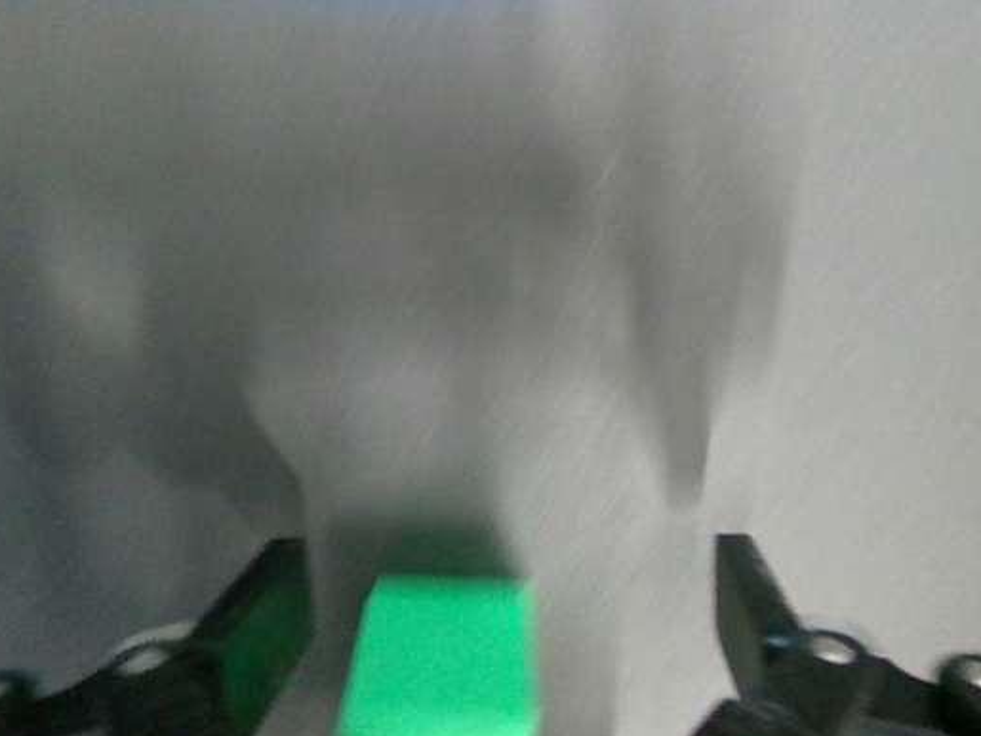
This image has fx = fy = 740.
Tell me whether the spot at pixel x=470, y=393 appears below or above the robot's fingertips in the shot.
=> Above.
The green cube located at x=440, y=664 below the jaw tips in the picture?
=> Yes.
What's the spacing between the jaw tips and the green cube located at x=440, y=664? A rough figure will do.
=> 0.03 m.
